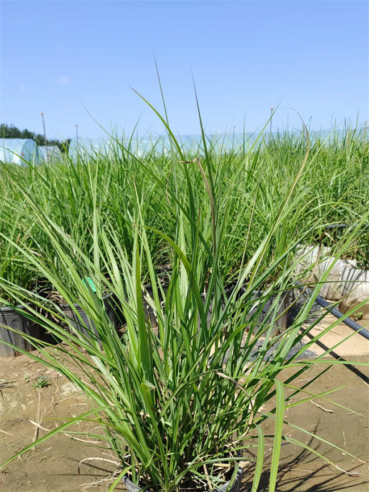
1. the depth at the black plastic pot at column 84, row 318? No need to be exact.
2.9 m
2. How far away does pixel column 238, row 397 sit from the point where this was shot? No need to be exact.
1.8 m
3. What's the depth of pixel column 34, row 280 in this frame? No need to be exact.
2.9 m
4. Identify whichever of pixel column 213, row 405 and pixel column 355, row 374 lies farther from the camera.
pixel column 355, row 374
